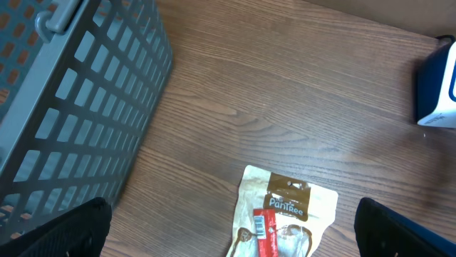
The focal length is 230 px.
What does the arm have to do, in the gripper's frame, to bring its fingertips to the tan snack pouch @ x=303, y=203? Right by 11.8 cm, down by 19.5 cm, forward by 20.7 cm.
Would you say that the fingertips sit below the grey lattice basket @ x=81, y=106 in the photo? Yes.
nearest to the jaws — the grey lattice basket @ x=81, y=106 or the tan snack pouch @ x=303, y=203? The grey lattice basket.
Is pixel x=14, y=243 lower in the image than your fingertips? Yes.
